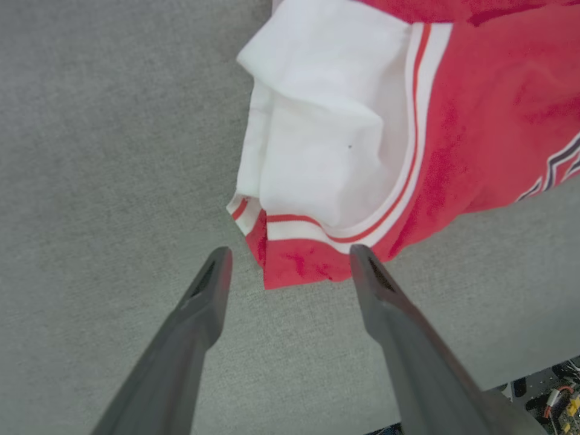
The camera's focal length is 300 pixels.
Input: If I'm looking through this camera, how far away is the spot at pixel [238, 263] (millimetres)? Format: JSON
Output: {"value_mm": 182}
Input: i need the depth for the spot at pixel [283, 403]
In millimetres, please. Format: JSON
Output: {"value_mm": 224}
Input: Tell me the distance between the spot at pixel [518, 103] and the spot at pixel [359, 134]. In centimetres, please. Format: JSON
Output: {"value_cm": 10.3}
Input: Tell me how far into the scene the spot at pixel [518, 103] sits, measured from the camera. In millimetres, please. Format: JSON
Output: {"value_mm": 166}
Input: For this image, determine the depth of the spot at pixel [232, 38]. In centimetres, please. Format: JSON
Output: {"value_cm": 15.0}
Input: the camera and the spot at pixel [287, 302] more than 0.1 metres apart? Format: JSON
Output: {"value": true}
